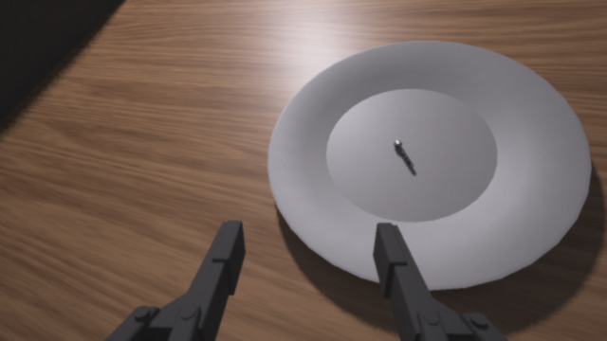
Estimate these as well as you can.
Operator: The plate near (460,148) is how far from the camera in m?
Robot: Looks like 0.275 m.
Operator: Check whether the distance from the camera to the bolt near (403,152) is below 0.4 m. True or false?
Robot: True
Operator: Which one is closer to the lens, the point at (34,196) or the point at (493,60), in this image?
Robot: The nearer one is the point at (493,60).
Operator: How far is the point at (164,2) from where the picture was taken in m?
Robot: 0.595 m from the camera.
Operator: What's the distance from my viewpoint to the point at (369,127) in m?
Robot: It's 0.312 m away.
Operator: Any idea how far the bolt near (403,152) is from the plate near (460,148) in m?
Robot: Just about 0.050 m.
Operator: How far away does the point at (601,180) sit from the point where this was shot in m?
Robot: About 0.236 m from the camera.
